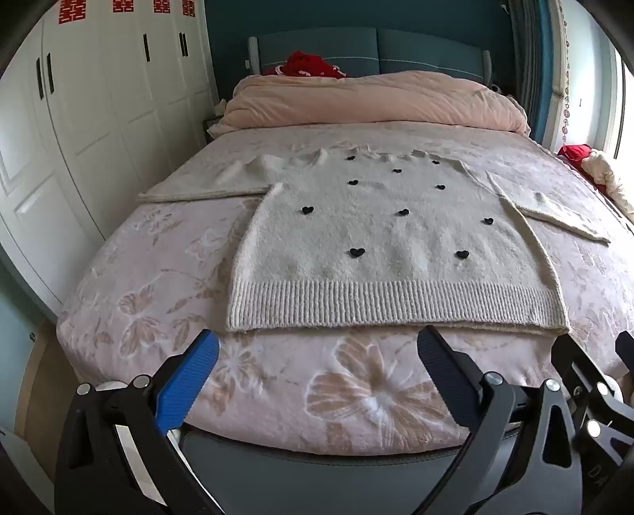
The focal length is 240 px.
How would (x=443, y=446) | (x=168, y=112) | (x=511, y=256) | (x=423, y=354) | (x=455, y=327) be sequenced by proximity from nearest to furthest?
1. (x=423, y=354)
2. (x=443, y=446)
3. (x=455, y=327)
4. (x=511, y=256)
5. (x=168, y=112)

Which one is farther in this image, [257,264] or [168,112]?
[168,112]

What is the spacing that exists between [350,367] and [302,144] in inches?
27.27

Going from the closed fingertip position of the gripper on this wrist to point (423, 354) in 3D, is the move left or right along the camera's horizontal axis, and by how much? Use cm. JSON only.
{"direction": "right", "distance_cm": 5.1}

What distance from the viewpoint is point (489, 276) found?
256 millimetres

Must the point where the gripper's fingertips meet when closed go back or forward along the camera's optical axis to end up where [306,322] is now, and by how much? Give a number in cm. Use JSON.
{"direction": "forward", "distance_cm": 11.2}

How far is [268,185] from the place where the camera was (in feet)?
1.588

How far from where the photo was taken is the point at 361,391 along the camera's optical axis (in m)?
0.194

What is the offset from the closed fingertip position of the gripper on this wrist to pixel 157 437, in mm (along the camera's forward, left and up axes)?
(-91, 41, -12)

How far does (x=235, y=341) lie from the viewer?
9.64 inches

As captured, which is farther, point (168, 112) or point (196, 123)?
point (196, 123)

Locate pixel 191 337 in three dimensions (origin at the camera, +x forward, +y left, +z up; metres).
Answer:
(0.257, 0.151, -0.096)

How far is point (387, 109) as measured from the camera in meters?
0.887

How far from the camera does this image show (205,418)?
18.3 cm

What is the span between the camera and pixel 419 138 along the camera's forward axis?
0.737 m

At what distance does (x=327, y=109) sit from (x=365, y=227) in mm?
782

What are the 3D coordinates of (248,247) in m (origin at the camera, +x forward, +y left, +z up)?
(0.337, 0.096, 0.015)

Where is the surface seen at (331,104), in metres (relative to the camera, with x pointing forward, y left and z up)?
(0.875, -0.065, 0.641)

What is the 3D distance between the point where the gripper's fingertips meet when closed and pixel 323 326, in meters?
0.112

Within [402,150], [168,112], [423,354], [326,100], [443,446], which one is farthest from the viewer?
[168,112]

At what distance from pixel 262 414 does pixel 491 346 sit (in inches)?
9.56

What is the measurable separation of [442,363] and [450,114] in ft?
4.205

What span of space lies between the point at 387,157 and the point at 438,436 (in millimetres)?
583

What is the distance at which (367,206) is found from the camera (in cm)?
39.7

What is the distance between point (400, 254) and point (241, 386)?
24.2 cm

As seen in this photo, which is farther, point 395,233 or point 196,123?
point 196,123

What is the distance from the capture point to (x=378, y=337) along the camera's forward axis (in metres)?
0.228
